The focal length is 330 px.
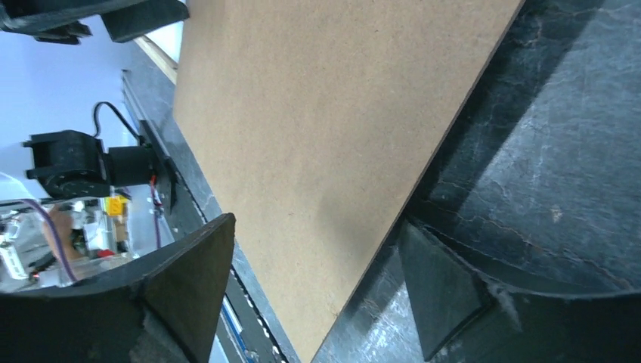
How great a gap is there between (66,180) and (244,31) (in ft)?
1.177

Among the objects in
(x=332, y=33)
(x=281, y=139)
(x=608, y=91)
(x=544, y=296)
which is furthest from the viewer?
(x=281, y=139)

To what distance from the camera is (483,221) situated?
0.122 meters

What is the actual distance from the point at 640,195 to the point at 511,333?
0.063 metres

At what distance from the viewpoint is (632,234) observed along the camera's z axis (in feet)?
0.295

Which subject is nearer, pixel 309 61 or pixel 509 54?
pixel 509 54

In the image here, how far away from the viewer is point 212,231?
0.116 metres

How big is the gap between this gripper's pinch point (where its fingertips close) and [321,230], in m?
0.035

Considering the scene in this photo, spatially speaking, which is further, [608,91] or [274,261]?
[274,261]

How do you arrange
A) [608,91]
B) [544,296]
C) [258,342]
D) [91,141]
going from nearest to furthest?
1. [544,296]
2. [608,91]
3. [258,342]
4. [91,141]

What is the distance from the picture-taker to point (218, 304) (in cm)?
12.1

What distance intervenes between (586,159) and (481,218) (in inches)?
1.51

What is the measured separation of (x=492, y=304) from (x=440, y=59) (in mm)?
85

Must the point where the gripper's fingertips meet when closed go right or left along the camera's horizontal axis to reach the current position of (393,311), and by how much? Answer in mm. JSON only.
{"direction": "right", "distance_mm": 39}

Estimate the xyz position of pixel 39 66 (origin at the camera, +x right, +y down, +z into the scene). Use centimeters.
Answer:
(-53.6, -22.2, 62.2)

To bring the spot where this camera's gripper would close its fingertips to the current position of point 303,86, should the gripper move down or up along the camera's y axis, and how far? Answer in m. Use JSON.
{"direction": "up", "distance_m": 0.070}

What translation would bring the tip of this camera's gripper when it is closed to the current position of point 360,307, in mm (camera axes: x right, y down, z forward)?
(25, 53, 33)

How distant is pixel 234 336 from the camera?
0.347 metres

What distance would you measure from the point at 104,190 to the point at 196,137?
0.228 m

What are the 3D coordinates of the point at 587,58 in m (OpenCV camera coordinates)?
(0.077, -0.035, 0.093)

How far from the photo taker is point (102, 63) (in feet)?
2.224

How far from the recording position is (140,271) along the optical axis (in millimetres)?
81

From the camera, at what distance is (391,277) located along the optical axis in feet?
0.533

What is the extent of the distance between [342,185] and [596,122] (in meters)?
0.100

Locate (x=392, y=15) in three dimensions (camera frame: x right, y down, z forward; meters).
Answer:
(0.029, -0.067, 0.130)

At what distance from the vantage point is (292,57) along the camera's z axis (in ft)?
0.611

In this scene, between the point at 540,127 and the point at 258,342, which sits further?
the point at 258,342
